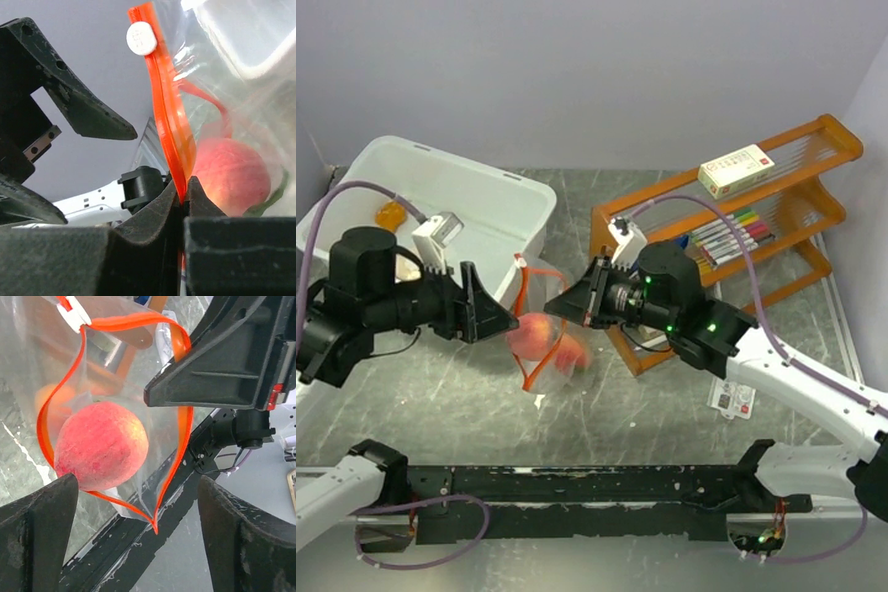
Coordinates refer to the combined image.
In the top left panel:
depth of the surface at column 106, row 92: 683 millimeters
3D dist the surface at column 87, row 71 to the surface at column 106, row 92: 68 millimeters
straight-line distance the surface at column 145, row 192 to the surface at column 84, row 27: 378 millimeters
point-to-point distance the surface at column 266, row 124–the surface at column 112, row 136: 279 millimeters
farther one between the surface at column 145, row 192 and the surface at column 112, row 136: The surface at column 145, row 192
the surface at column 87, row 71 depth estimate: 640 millimeters
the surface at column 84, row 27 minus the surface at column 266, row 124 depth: 192 millimeters
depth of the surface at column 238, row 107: 404 millimeters
